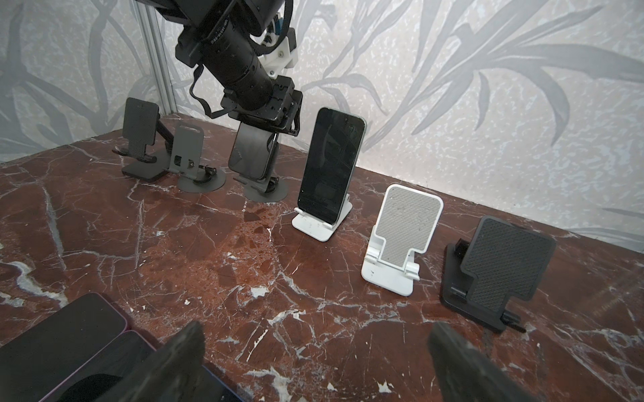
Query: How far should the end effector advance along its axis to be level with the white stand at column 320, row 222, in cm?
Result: Around 24.3 centimeters.
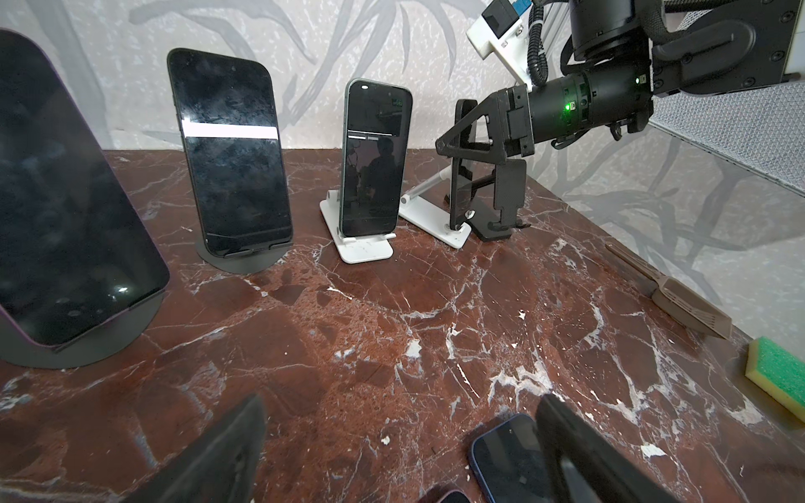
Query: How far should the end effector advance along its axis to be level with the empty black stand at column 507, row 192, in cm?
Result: Around 34.8 centimeters.
